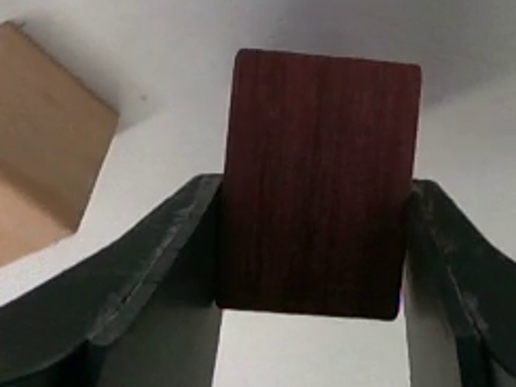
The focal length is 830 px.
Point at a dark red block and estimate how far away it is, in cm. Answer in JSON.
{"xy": [320, 157], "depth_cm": 13.3}
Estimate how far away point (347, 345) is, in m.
0.224
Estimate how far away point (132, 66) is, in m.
0.158
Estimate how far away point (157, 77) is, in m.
0.160
